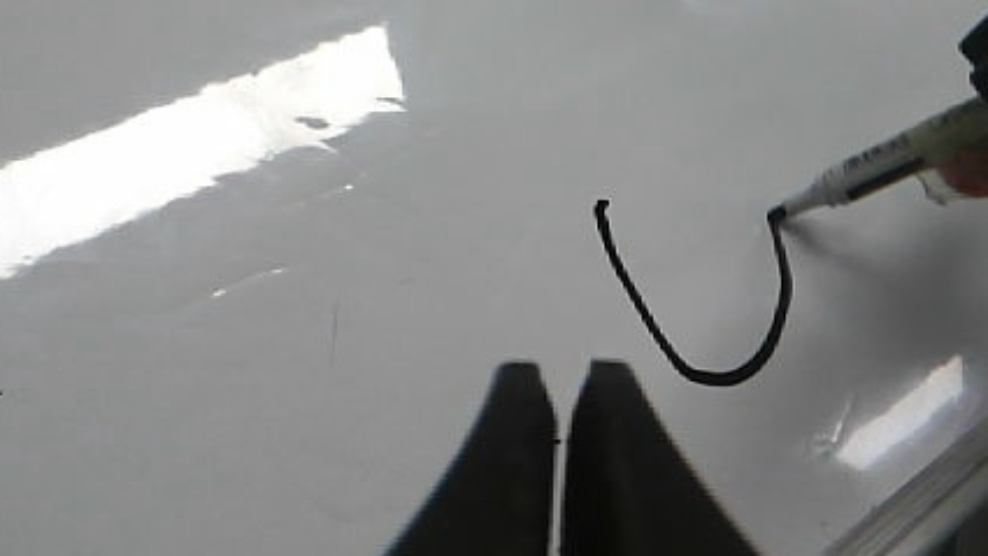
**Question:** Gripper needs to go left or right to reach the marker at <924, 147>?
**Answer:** right

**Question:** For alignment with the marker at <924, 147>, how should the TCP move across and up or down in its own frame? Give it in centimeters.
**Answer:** right 12.0, down 6.6

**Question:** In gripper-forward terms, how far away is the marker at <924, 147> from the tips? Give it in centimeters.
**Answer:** 24.2

